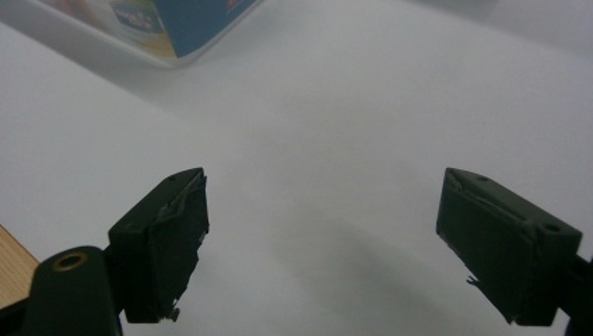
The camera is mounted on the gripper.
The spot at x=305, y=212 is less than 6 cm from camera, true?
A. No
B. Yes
A. No
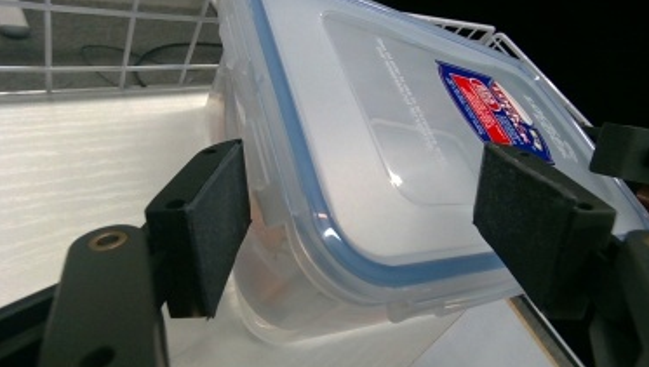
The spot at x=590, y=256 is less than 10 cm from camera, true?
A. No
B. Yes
B. Yes
